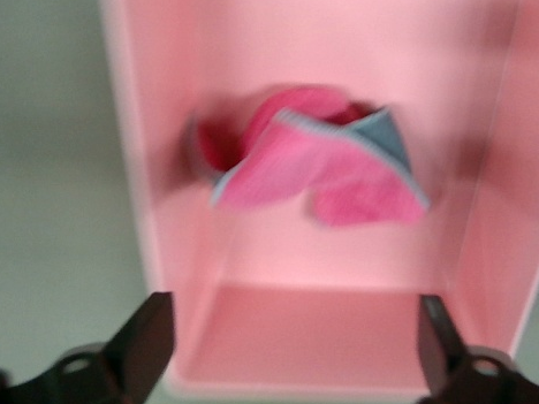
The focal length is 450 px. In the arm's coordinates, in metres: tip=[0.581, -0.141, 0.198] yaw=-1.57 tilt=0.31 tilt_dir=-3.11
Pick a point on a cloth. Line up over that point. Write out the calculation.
Cloth: pixel (316, 167)
Where the gripper would land: (309, 143)
Error right in the picture ≈ 0.005 m
Error up in the picture ≈ -0.020 m
Picture right, in the arm's axes = (cos(yaw), sin(yaw)) = (cos(-1.57), sin(-1.57)) = (0.001, -1.000)
Picture up, in the arm's axes = (-sin(yaw), cos(yaw)) = (1.000, 0.001)
Move = error right × picture right + error up × picture up = 0.005 × (0.001, -1.000) + (-0.020) × (1.000, 0.001) = (-0.020, -0.005) m
Goal = tip + move = (0.581, -0.141) + (-0.020, -0.005) = (0.561, -0.146) m
Length of the move = √((-0.020)² + (-0.005)²) = 0.021 m
Lined up to begin with (within 0.02 m)? 0.021 ≥ 0.02, so no
